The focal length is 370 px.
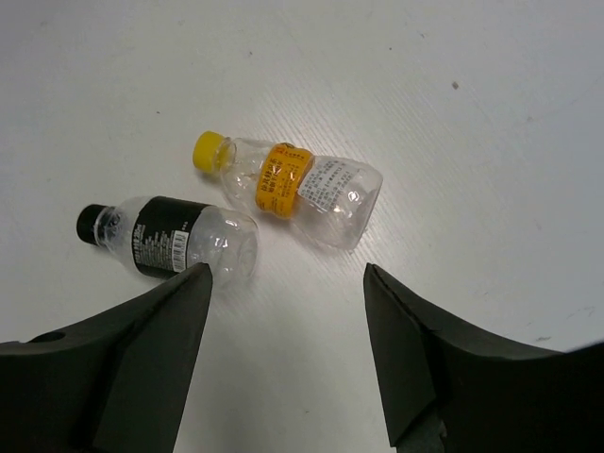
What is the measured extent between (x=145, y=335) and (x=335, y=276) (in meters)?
0.231

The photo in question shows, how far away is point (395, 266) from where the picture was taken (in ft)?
1.028

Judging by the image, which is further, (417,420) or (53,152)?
(53,152)

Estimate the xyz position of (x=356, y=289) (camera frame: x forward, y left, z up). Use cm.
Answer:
(31.0, -4.5, -4.8)

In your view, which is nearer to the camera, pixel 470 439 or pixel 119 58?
pixel 470 439

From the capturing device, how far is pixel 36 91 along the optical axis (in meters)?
0.322

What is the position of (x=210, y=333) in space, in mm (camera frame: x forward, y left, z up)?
(303, 75, -83)

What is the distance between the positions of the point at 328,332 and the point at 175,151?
7.98 inches

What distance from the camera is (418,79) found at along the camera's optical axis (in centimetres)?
33.2

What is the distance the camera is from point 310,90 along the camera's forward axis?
328 mm

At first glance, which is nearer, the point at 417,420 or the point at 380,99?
the point at 417,420

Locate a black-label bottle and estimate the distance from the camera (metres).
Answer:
[171, 241], 0.245 metres

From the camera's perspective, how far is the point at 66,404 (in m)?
0.061

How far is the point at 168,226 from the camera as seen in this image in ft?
0.812

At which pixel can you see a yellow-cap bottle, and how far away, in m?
(293, 189), 0.263 m

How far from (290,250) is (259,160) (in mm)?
81

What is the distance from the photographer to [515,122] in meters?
0.330

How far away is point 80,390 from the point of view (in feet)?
0.210

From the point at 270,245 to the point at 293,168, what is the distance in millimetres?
78
